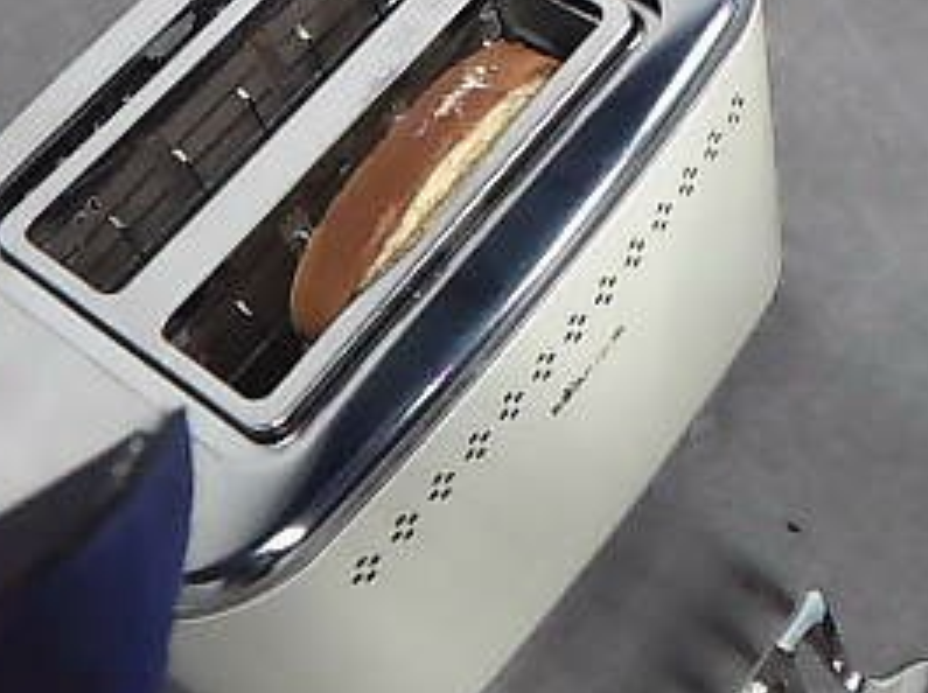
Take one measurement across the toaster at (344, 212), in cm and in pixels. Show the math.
Real size ≈ 21.5 cm
Edges: (114, 28), (658, 463)
Size in pixels = sqrt((658 - 114)^2 + (463 - 28)^2) = 697 px
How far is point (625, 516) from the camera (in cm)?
51.5
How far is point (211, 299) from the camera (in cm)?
40.2
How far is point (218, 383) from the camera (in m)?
0.382
